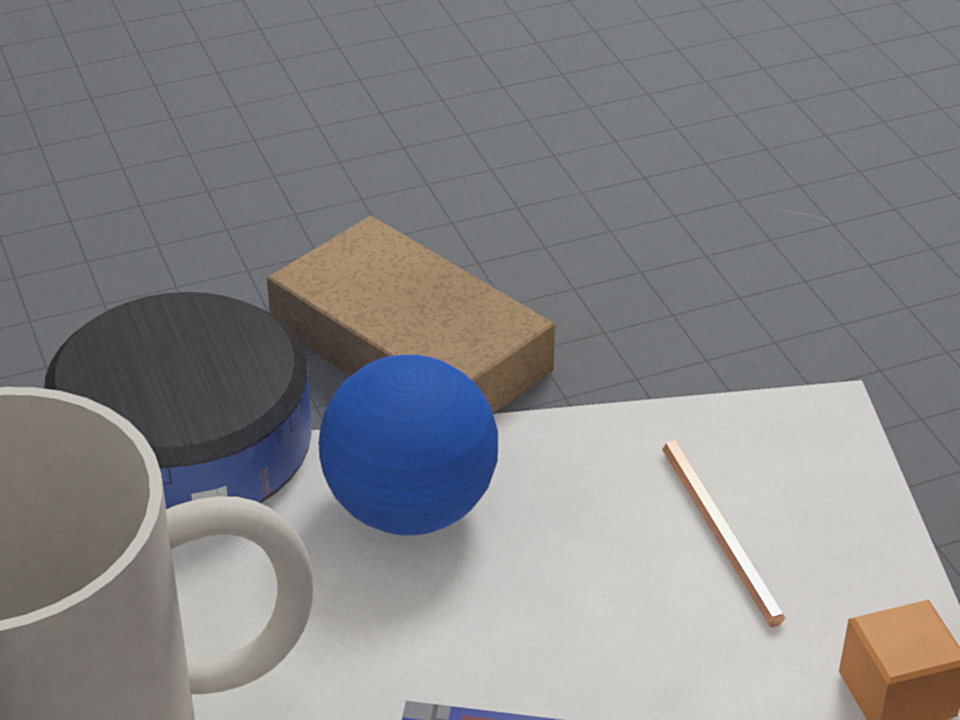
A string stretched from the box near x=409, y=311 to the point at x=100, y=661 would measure 226 mm.
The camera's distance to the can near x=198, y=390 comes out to 632 mm.
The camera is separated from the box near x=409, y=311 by 682 mm.
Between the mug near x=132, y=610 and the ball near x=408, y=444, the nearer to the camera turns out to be the mug.
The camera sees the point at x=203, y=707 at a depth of 579 mm.
